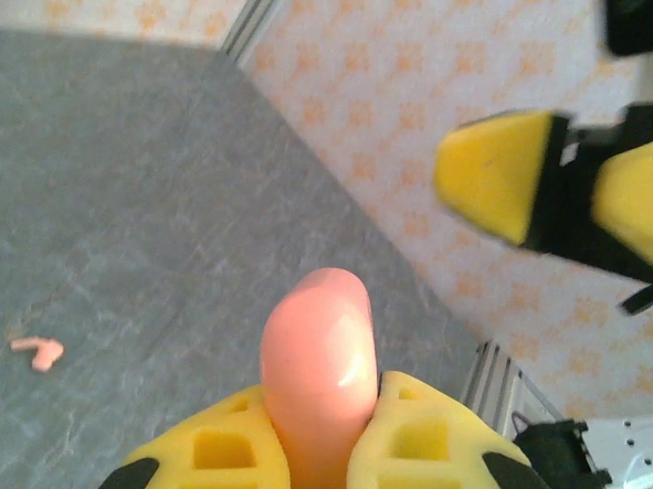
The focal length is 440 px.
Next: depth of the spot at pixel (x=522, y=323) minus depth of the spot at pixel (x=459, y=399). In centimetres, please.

14.0

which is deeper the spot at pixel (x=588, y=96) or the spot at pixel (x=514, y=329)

spot at pixel (x=514, y=329)

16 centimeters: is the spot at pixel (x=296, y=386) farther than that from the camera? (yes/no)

No.

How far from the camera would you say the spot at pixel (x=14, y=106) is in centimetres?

42.7

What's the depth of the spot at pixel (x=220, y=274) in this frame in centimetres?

47.0

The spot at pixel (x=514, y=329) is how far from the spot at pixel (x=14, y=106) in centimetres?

77.9

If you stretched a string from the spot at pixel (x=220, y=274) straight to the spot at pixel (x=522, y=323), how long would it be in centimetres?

54.3

